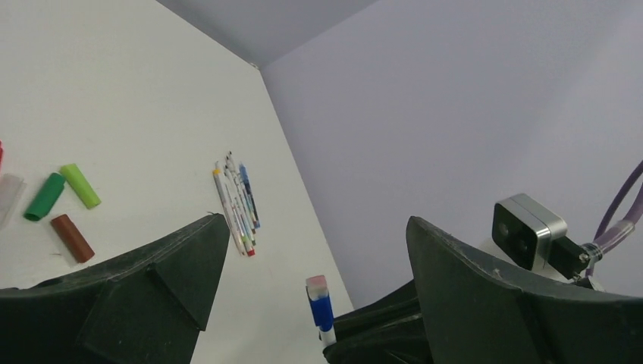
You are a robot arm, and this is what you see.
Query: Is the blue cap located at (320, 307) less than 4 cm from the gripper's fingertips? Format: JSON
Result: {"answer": false}
